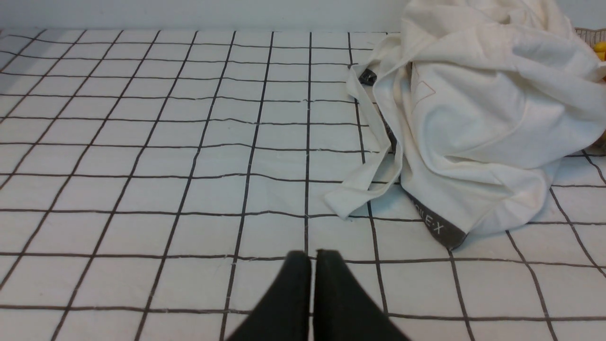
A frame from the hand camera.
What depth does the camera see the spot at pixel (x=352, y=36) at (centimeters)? 54.8 cm.
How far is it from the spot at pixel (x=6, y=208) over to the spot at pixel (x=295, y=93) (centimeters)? 27.1 cm.
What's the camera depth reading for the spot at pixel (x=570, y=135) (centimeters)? 31.3 cm.
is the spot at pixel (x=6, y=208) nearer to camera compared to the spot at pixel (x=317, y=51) Yes.
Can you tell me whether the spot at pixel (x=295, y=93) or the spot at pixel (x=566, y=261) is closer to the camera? The spot at pixel (x=566, y=261).
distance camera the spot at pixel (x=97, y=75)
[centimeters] 46.9 cm.
